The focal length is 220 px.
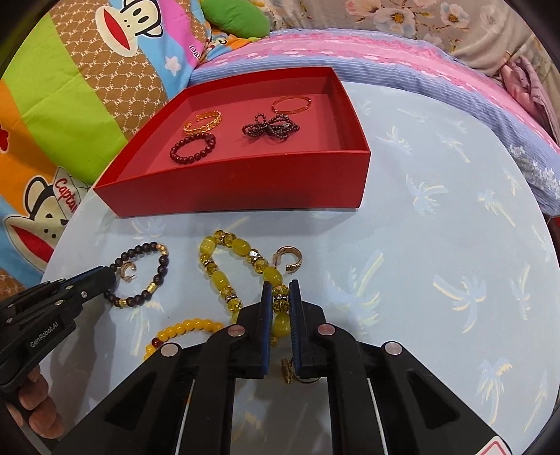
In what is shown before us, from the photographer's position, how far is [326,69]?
0.793 feet

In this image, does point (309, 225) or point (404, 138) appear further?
point (404, 138)

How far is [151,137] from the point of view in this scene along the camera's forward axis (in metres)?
0.226

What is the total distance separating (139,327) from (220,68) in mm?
537

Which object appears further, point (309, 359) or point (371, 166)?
point (371, 166)

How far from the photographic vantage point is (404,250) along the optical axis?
131 millimetres

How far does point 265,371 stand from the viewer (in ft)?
0.210

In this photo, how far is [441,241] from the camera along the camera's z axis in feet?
0.422

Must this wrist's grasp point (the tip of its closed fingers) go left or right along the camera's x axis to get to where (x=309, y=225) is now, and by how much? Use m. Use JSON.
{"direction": "right", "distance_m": 0.019}

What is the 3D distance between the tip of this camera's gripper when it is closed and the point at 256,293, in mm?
16

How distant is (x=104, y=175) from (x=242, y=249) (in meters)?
0.171

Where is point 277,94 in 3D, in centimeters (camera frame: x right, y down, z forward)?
(-0.5, -21.9, 28.6)

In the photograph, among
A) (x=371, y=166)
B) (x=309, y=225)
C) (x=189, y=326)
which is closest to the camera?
(x=189, y=326)

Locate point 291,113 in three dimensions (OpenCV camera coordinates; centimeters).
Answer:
(1.3, -15.7, 24.8)

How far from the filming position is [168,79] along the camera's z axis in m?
0.345

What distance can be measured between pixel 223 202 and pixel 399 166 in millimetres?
161

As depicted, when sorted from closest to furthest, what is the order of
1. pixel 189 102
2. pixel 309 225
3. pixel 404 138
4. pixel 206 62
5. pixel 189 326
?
pixel 189 326 → pixel 309 225 → pixel 404 138 → pixel 189 102 → pixel 206 62

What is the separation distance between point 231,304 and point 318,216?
0.282 feet

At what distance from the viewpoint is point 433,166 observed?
0.171 m

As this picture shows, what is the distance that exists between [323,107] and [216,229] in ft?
0.704

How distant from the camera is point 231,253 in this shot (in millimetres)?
149

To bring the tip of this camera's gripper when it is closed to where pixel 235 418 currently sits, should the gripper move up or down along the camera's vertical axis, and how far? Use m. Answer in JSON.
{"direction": "down", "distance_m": 0.067}

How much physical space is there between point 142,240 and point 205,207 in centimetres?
7.1

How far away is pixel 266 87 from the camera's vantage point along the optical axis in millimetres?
277

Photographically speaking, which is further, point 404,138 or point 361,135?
point 404,138

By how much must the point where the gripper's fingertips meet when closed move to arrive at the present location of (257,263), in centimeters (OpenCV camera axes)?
(-1.6, -1.9, 0.9)

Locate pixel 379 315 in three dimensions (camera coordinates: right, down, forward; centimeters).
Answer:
(5.8, 4.7, 11.2)
